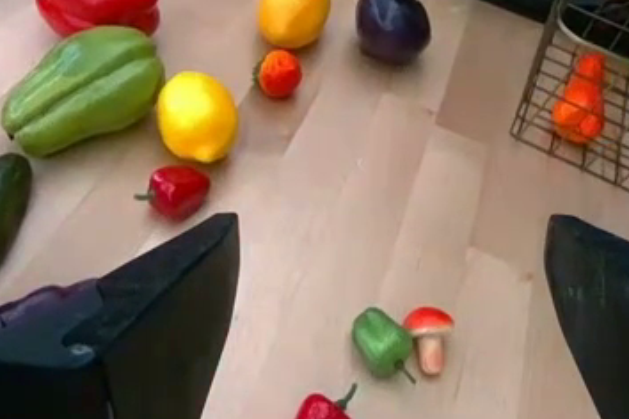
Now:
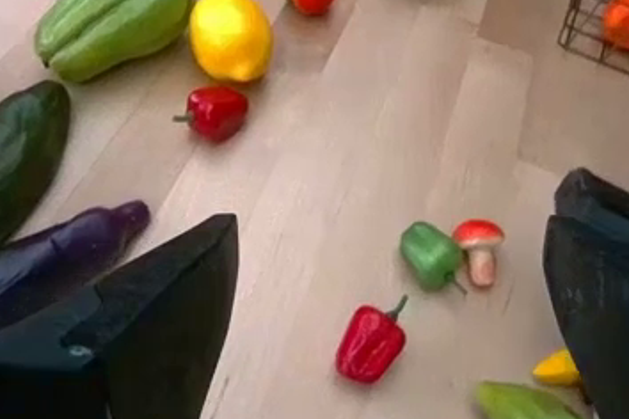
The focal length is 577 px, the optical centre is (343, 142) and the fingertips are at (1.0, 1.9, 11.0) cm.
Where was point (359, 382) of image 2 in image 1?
out of view
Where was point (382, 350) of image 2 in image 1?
out of view
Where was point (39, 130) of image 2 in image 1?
out of view
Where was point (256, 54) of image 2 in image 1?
[221, 135]
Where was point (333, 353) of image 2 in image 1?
out of view
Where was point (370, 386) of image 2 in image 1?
out of view
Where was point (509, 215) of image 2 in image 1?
[459, 304]
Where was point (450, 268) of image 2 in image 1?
[400, 356]
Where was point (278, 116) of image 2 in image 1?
[238, 196]
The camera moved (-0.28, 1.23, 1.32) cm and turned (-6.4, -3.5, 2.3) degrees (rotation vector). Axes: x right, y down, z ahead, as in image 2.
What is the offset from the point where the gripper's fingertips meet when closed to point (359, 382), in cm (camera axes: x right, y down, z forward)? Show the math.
In image 1: out of view, so can't triangulate
Estimated depth ≈ 27.4 cm
Right of the camera = (x − centre x) × depth ÷ focal length = (359 − 343) × 27.4 ÷ 577 = 0.8 cm
Down from the camera = (y − centre y) × depth ÷ focal length = (382 − 142) × 27.4 ÷ 577 = 11.4 cm
Offset = (right, down, depth) − fingertips = (0.8, 11.4, 27.4) − (1.0, 1.9, 11.0) = (-0.2, 9.5, 16.4) cm
Between the fingers? no
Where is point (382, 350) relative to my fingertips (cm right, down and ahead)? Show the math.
In image 1: out of view, so can't triangulate
Estimated depth ≈ 27.4 cm
Right of the camera = (x − centre x) × depth ÷ focal length = (382 − 343) × 27.4 ÷ 577 = 1.9 cm
Down from the camera = (y − centre y) × depth ÷ focal length = (350 − 142) × 27.4 ÷ 577 = 9.9 cm
Offset = (right, down, depth) − fingertips = (1.9, 9.9, 27.4) − (1.0, 1.9, 11.0) = (0.9, 8.0, 16.4) cm
Between the fingers? no
